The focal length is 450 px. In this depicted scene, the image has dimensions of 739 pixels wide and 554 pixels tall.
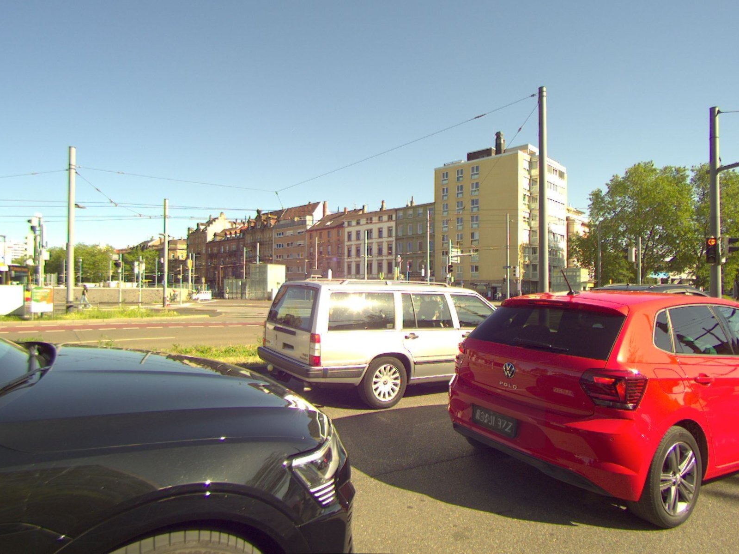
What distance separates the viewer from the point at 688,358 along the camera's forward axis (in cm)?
329

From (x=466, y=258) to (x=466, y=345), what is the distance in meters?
76.5

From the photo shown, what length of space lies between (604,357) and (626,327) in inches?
12.1

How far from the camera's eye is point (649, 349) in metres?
3.09

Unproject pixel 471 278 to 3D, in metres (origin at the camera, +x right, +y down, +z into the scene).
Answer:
(17.10, 0.20, 77.91)

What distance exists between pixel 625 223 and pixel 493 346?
3019 inches

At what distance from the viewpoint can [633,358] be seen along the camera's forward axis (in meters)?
2.98

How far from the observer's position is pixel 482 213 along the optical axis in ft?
251

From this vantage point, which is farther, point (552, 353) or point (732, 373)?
point (732, 373)

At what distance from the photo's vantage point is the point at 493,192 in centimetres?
7556

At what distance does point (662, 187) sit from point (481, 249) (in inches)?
1008

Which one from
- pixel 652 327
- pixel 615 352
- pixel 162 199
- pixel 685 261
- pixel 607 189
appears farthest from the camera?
pixel 607 189

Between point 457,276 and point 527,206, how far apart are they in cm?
1569

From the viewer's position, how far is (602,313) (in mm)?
3205

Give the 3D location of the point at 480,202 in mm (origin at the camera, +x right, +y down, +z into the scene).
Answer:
(18346, -11828, 77043)

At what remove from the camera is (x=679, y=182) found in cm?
6323

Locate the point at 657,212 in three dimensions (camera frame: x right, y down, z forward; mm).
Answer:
(38726, -8414, 63703)

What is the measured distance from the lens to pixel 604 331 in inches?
119

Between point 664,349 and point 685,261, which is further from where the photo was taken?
point 685,261

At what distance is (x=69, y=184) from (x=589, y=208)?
74435 mm

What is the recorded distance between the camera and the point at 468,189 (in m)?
78.9

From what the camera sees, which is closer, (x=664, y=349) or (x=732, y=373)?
(x=664, y=349)

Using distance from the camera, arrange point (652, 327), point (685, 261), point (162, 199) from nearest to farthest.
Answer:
point (652, 327) < point (162, 199) < point (685, 261)
